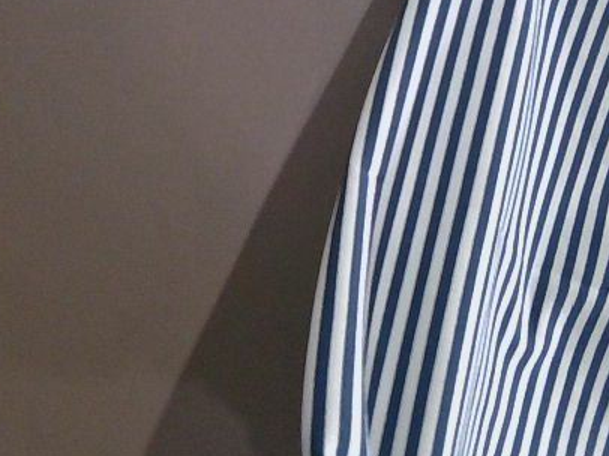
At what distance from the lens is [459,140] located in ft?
0.678

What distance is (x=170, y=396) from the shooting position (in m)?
0.205

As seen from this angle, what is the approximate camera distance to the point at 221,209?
0.208 m

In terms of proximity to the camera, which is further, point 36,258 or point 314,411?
point 36,258

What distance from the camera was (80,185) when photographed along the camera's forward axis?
0.203m

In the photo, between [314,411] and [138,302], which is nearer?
[314,411]

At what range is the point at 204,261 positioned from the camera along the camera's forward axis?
0.207 meters

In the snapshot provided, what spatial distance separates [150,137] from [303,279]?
0.203 feet

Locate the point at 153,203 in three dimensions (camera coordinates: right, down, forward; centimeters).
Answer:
(-4.4, -0.7, 20.5)

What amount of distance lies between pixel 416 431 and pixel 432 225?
57 mm

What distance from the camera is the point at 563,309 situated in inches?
8.49

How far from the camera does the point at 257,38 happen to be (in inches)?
8.25

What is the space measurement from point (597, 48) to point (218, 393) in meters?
0.160

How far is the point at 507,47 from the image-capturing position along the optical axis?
0.210 metres

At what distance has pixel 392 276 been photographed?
0.201 m

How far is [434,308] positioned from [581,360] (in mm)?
54

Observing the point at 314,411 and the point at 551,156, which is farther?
the point at 551,156

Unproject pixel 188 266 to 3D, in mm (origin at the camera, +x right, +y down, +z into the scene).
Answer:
(-34, 11, 206)

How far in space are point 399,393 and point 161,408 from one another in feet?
0.224

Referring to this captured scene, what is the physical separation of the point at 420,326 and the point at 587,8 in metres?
0.117

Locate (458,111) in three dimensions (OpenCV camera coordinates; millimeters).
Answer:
(46, -35, 207)
